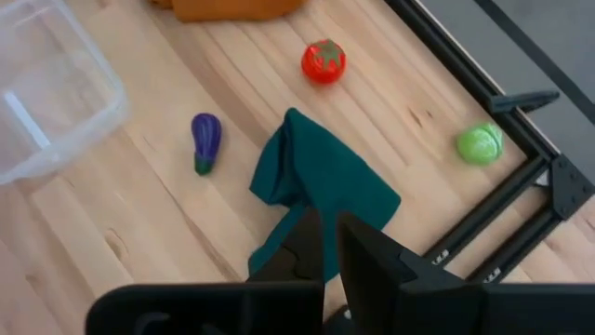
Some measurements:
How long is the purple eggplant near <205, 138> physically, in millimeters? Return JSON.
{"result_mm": 71}
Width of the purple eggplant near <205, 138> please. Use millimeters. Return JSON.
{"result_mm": 30}
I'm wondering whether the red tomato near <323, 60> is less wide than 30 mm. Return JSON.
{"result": false}
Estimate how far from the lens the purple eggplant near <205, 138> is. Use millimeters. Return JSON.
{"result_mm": 353}
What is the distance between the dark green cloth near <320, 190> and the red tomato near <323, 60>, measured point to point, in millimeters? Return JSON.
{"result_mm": 155}
